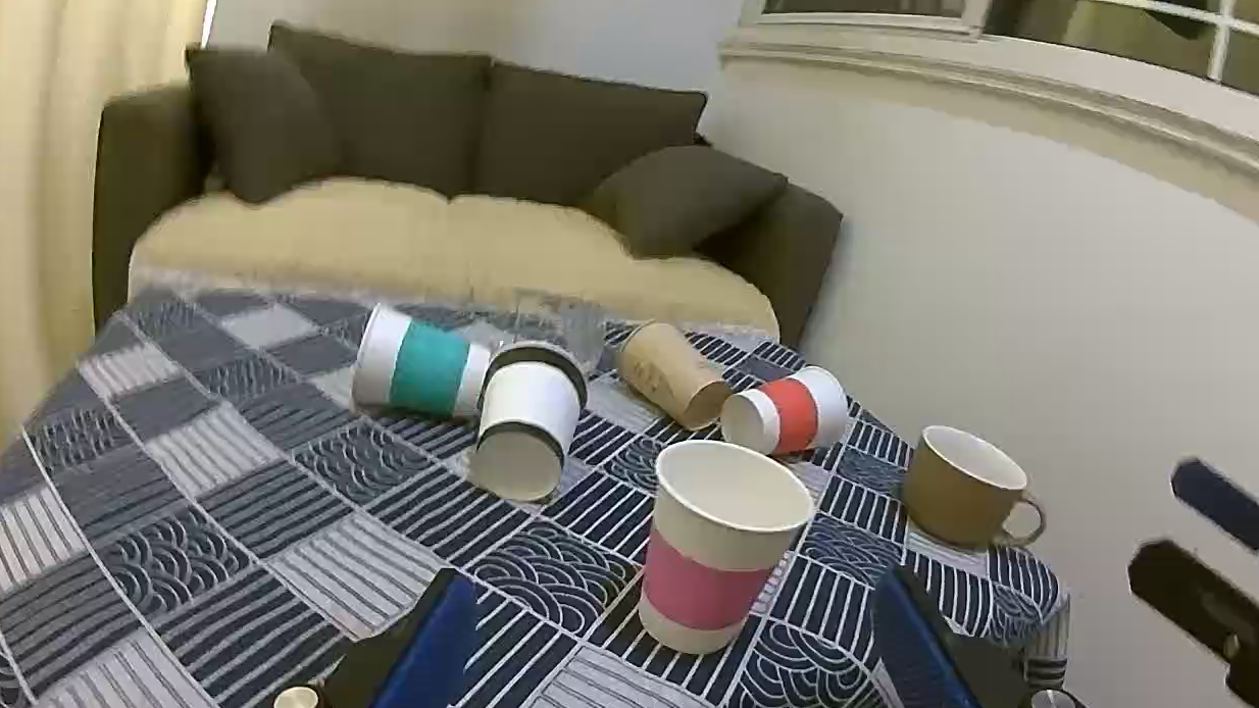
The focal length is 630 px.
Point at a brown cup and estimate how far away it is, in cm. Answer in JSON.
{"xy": [670, 372], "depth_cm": 52.7}
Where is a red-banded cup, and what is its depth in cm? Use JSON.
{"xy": [786, 411], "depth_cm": 50.8}
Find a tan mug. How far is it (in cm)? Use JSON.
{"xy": [965, 488], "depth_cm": 45.3}
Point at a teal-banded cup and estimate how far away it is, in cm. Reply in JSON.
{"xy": [419, 368], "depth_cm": 41.0}
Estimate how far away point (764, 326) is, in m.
1.169
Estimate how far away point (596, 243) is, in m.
1.140
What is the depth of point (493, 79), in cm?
128.1
